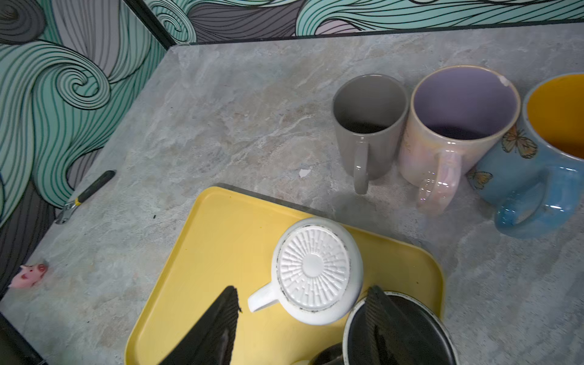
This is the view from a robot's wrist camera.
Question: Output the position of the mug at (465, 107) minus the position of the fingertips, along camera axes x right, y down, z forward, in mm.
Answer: (191, -128, 142)

